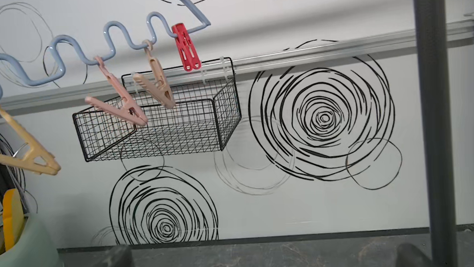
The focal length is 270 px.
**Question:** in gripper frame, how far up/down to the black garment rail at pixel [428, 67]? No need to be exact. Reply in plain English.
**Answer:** In gripper coordinates, the vertical correction needed to align with the black garment rail at pixel [428, 67] is 3 cm up.

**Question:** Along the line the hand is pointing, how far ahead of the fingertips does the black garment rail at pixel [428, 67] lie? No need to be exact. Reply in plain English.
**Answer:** In the gripper's forward direction, the gap from the tips to the black garment rail at pixel [428, 67] measures 9 cm.

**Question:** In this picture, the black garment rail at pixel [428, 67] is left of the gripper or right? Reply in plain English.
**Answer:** The black garment rail at pixel [428, 67] is positioned to the gripper's right.

